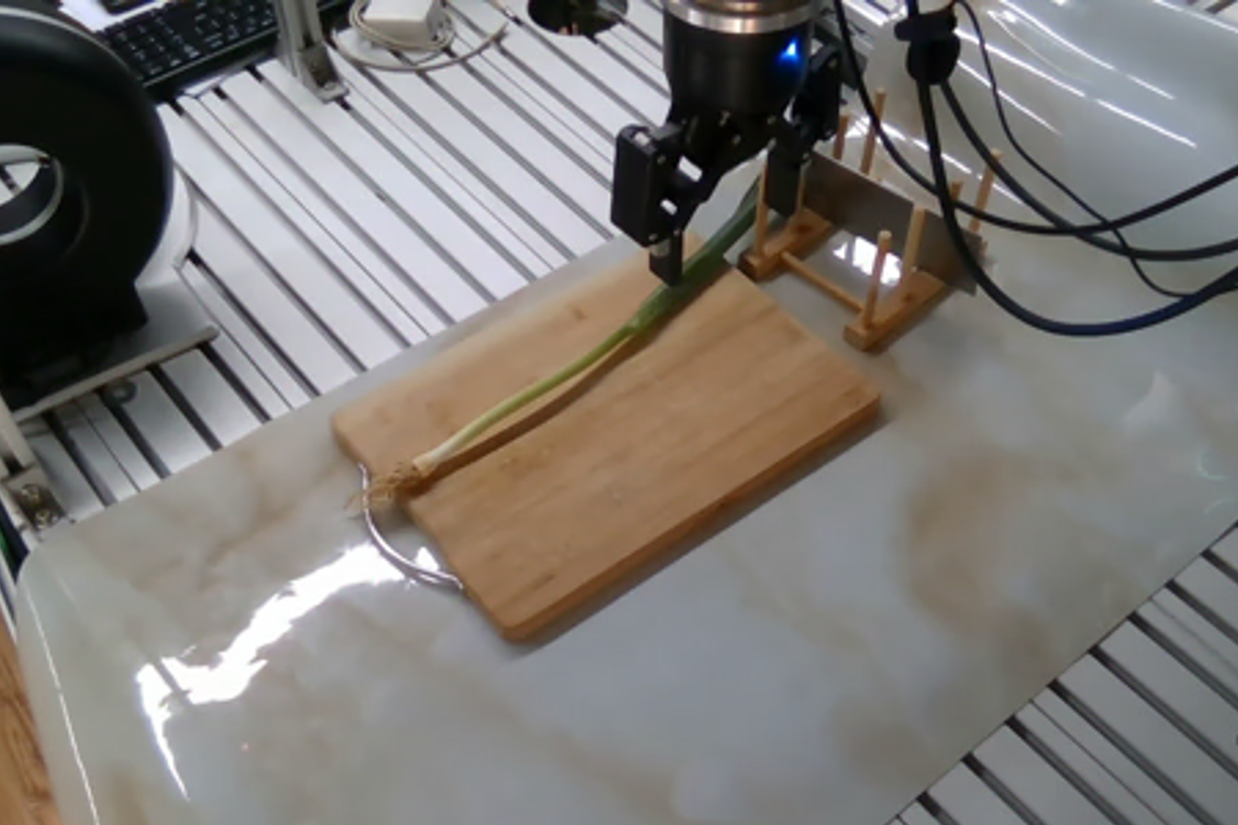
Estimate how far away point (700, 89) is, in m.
0.627
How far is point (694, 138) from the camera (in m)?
0.650
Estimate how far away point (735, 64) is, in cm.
61.1
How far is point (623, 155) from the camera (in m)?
0.648
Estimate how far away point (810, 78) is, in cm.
69.5
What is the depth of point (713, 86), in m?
0.622
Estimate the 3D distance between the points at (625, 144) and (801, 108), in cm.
13.8
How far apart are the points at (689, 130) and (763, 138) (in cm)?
6.1
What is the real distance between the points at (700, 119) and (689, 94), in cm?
1.5
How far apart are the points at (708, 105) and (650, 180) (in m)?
0.047
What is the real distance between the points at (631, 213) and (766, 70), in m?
0.105
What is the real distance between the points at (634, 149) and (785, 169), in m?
0.127
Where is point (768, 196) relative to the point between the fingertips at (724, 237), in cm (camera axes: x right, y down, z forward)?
2.7, -2.8, 1.6
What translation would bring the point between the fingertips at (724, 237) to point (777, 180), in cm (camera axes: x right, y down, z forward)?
3.1, -3.4, 0.2
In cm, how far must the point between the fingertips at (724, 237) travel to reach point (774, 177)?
4.6
